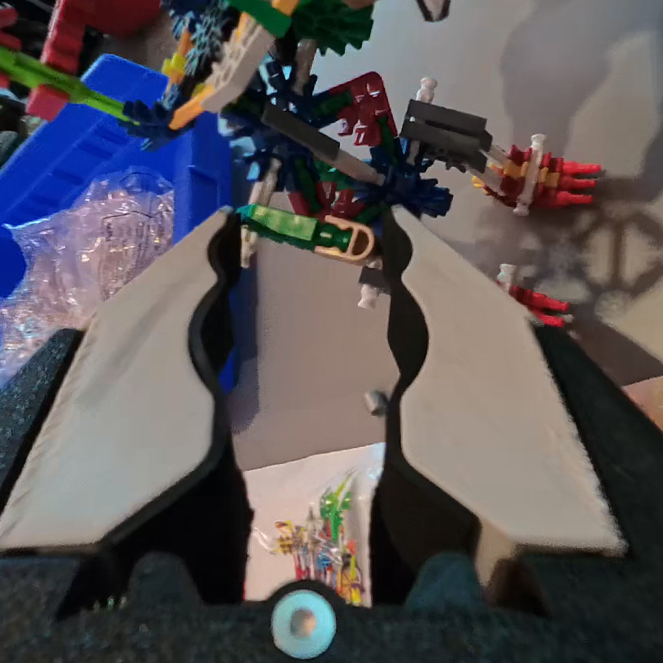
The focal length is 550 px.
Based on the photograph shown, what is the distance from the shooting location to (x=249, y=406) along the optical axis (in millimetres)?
332

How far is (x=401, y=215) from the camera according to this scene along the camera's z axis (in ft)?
0.41

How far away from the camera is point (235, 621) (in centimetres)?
5.5

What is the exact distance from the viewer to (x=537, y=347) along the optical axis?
3.60 inches

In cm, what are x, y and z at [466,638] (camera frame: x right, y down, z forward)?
(1.2, 2.7, 5.4)

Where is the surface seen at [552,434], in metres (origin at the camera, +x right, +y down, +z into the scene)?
(0.030, 0.013, 0.077)

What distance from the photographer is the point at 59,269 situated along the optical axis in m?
0.40

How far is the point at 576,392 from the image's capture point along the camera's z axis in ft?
0.27

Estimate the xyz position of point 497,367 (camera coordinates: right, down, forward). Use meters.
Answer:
(0.025, 0.005, 0.087)

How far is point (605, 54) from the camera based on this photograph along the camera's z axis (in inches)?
8.65

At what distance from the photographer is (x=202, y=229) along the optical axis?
118mm

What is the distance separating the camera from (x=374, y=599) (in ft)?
0.80
